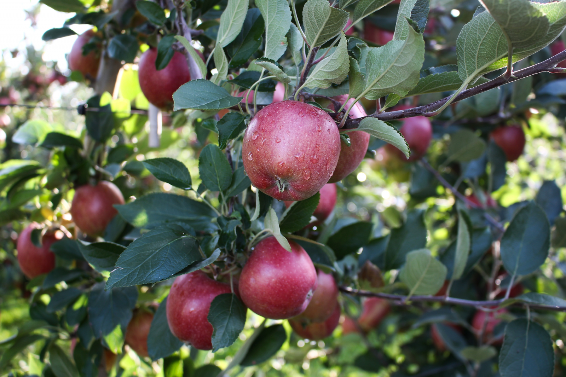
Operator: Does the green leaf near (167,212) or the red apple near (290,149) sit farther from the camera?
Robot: green leaf
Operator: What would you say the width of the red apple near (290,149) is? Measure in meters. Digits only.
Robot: 0.069
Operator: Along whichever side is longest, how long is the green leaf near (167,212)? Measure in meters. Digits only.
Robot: 0.099
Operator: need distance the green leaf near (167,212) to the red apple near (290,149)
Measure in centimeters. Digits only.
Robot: 19.2
